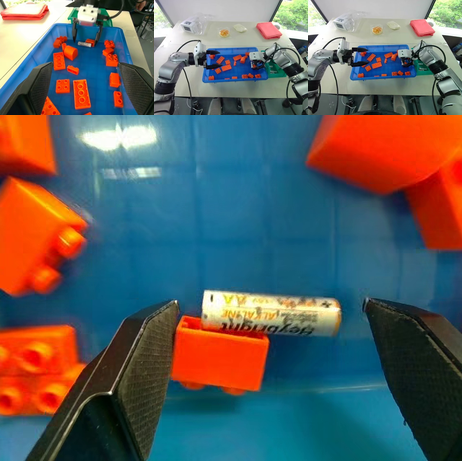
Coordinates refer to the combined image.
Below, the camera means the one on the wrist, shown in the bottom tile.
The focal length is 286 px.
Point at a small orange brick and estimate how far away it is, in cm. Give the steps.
Position in the image: (220, 357)
Edge pixels: (174, 349), (265, 365)
Apparent size = sqrt((265 - 174)^2 + (365 - 349)^2) = 92 px
Real size ≈ 3.1 cm
Distance = focal length * real size / apparent size = 286 * 3.1 / 92 = 9.6 cm
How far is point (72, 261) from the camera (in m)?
0.10
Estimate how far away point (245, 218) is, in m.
0.10
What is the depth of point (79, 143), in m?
0.10
